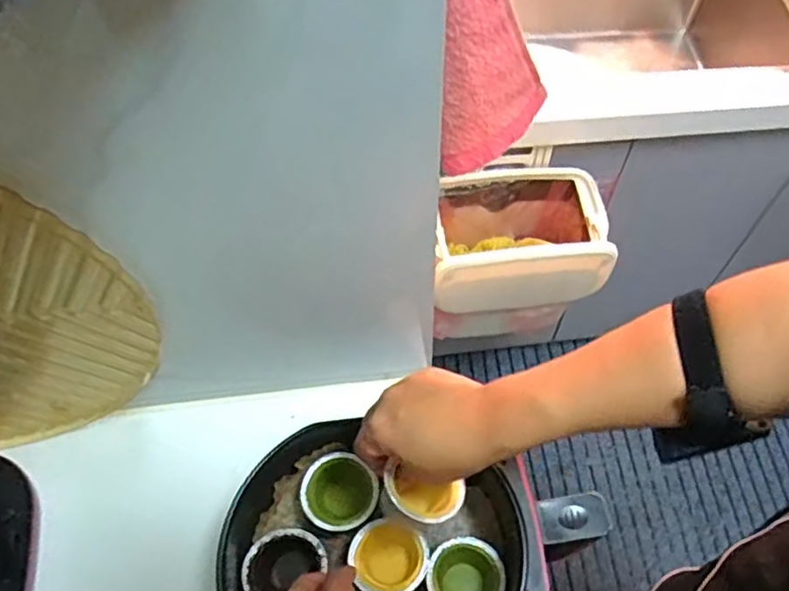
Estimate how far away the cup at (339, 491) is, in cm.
54.0
